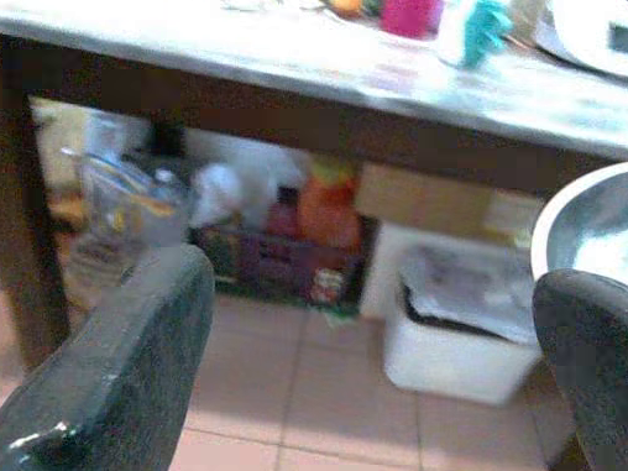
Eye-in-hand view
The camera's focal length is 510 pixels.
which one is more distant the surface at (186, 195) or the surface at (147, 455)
surface at (186, 195)

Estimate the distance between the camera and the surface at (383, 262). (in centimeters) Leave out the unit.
116.8

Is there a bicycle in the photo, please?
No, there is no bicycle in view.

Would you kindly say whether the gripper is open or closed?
Open

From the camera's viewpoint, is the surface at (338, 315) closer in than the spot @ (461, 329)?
no

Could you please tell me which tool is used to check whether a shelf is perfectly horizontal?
A spirit level

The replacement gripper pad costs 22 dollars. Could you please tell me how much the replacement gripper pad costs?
The replacement gripper pad costs 22 dollars.

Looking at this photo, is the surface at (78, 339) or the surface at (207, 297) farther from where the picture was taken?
surface at (207, 297)

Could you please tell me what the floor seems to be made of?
Ceramic tiles

